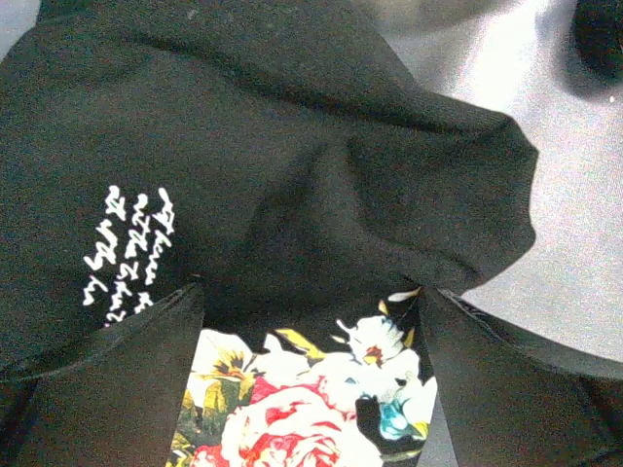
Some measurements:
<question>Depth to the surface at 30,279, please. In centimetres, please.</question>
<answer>13 centimetres</answer>
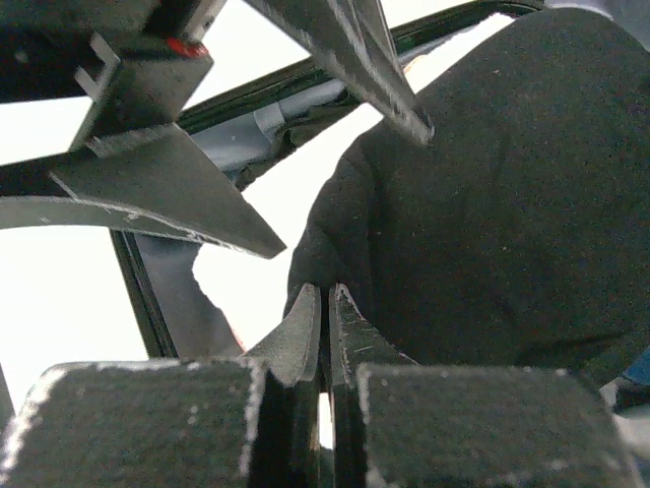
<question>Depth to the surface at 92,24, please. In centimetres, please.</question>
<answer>11 centimetres</answer>
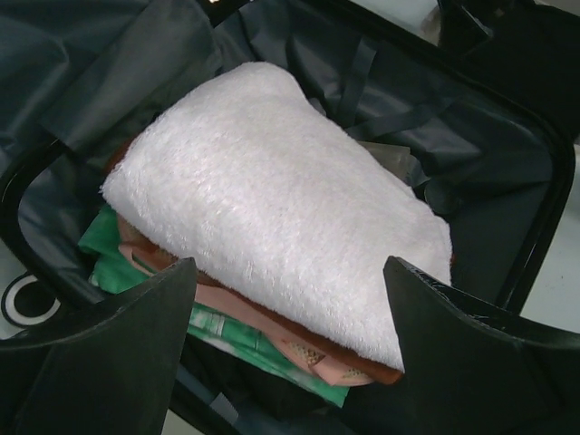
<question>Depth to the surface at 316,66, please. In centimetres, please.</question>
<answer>45 centimetres</answer>
